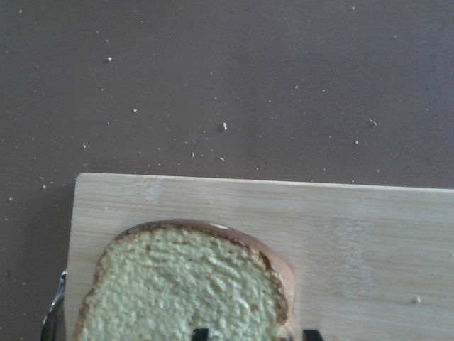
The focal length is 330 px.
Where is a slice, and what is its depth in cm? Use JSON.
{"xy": [172, 277], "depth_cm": 16.4}
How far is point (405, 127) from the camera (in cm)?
17.8
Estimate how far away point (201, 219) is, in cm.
18.5
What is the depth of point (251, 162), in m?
0.197
